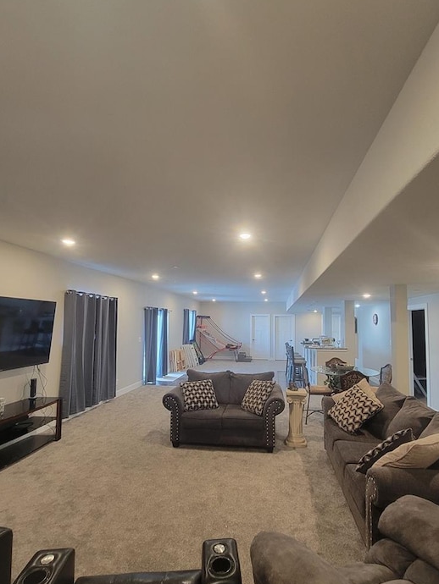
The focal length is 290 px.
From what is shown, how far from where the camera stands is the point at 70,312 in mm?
4507

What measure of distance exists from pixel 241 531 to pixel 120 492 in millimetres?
1185

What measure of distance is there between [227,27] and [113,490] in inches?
129

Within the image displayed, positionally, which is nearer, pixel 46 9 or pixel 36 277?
pixel 46 9

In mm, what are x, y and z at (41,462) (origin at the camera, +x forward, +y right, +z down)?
(3144, -1950, 1891)

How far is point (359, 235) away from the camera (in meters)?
1.79

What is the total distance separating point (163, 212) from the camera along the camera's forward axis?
2.53 metres

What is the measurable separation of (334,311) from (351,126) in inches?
350

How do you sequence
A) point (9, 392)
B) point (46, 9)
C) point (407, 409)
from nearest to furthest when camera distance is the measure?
point (46, 9)
point (407, 409)
point (9, 392)

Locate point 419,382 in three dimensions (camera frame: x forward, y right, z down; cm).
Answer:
(550, 399, 183)

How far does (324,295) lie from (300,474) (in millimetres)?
3166

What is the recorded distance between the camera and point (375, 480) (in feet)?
5.32

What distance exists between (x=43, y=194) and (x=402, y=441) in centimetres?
309

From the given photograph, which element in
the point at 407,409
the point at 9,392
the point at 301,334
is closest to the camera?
the point at 407,409

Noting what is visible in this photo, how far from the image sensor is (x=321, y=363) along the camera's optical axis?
20.0ft

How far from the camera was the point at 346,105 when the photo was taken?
1.26 metres

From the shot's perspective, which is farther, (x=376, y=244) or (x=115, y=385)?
(x=115, y=385)

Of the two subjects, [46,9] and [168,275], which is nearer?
[46,9]

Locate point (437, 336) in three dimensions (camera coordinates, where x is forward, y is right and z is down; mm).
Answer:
(4743, 3744, 773)

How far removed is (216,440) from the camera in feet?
11.2

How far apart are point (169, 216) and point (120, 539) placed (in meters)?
2.51

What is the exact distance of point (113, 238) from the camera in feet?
10.9

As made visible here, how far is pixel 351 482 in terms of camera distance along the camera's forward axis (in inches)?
78.5
